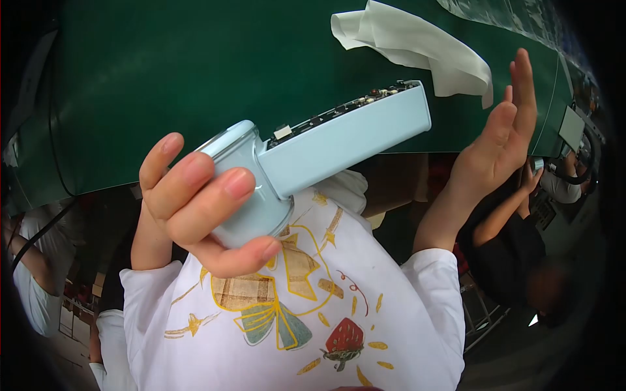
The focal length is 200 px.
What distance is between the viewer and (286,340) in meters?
0.136

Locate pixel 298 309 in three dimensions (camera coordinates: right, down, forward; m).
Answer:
(-0.009, 0.107, 0.155)

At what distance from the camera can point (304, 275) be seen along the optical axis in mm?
175

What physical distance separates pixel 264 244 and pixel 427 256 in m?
0.258

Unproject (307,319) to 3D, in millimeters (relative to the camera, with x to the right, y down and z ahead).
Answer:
(-1, 115, 151)

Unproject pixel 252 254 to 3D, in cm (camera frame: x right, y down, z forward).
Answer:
(-2.7, 3.1, 9.0)

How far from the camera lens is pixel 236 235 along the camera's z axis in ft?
0.304

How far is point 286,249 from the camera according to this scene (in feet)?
0.650

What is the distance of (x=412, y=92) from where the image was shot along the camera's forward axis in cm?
8.9

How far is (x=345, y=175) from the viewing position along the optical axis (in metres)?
0.338

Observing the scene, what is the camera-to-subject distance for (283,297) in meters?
0.161

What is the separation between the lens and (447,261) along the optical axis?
0.230m

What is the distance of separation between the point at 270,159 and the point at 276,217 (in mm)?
30

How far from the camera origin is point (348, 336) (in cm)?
13.9
